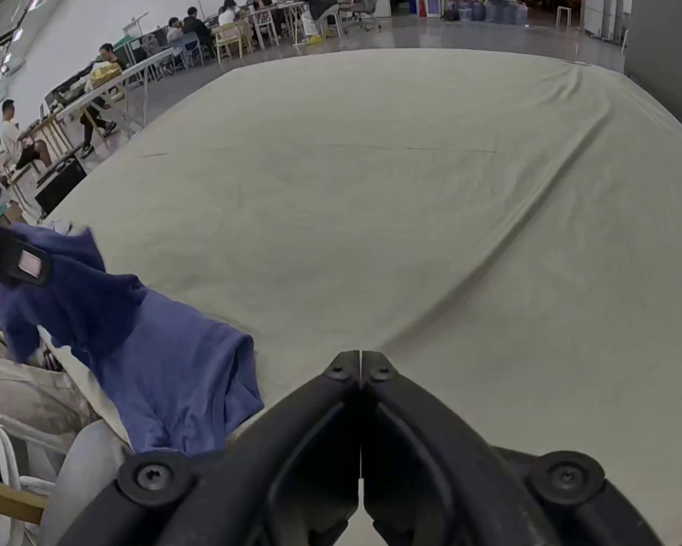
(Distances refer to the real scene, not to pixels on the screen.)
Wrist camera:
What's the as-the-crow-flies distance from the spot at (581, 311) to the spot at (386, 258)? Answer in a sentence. The spot at (581, 311) and the spot at (386, 258) sit about 245 mm from each other.
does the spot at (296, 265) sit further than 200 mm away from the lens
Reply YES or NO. YES.
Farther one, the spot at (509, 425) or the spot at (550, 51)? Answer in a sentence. Of the spot at (509, 425) and the spot at (550, 51), the more remote from the camera is the spot at (550, 51).
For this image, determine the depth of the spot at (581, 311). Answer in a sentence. The range from the camera to the spot at (581, 311) is 263 mm.
